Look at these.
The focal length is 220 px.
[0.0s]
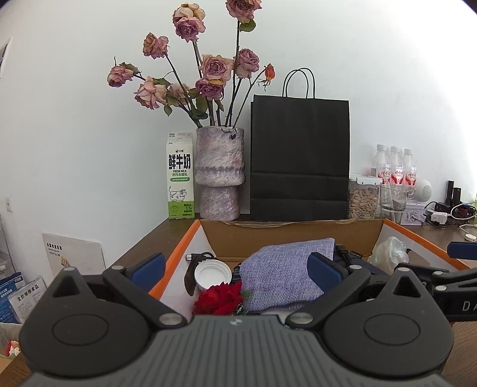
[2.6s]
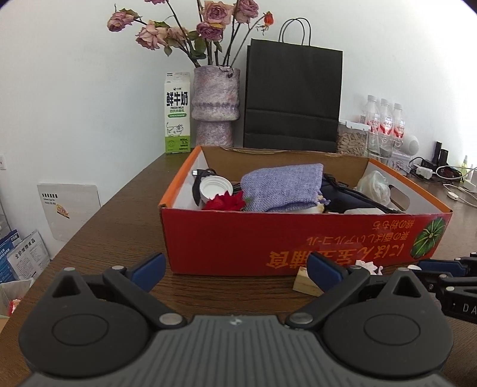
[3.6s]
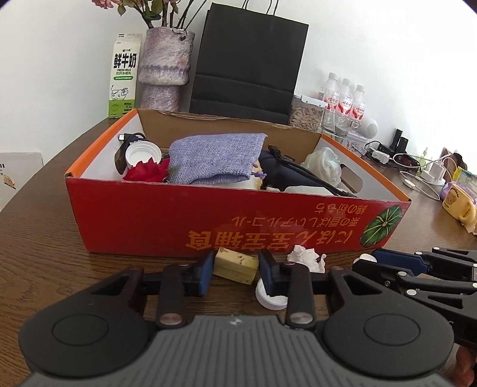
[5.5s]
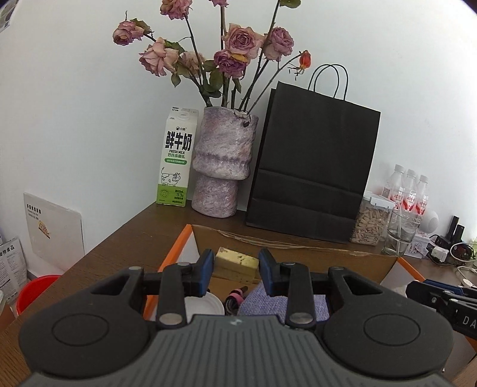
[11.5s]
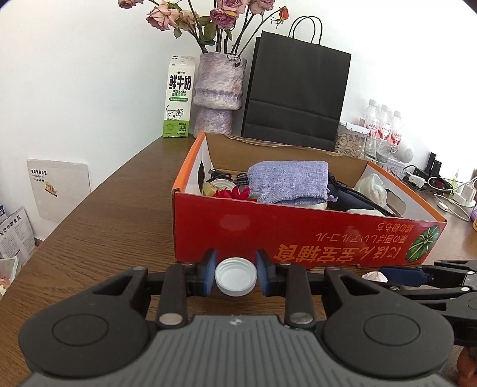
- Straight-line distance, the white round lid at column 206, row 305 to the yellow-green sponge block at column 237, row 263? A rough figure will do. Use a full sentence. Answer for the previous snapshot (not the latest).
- A straight line from the white round lid at column 206, row 305 to the yellow-green sponge block at column 237, row 263 would be 6 centimeters long.
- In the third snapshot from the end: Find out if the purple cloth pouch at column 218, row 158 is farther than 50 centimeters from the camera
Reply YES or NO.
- NO
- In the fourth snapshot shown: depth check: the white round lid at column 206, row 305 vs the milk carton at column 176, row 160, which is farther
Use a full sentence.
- Of the white round lid at column 206, row 305 and the milk carton at column 176, row 160, the more distant from the viewpoint is the milk carton.
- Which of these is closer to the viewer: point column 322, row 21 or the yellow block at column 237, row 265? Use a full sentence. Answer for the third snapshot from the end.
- Between point column 322, row 21 and the yellow block at column 237, row 265, the one that comes first in depth is the yellow block at column 237, row 265.
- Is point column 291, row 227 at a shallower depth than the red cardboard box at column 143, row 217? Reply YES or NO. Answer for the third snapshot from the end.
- NO
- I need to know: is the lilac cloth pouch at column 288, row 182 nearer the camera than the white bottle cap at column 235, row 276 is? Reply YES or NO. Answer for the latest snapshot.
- NO
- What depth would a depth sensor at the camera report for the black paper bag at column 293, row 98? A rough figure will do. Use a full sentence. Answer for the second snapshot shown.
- The black paper bag at column 293, row 98 has a depth from the camera of 52 centimeters.
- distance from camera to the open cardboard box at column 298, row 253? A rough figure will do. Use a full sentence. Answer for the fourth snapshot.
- The open cardboard box at column 298, row 253 appears at a camera distance of 28 centimeters.
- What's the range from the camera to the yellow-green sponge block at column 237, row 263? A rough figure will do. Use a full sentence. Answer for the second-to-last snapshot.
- The yellow-green sponge block at column 237, row 263 has a depth from the camera of 14 centimeters.
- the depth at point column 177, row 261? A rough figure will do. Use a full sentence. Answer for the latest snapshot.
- Point column 177, row 261 appears at a camera distance of 19 centimeters.
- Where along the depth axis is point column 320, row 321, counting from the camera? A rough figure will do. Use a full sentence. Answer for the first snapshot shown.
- The camera is separated from point column 320, row 321 by 6 centimeters.
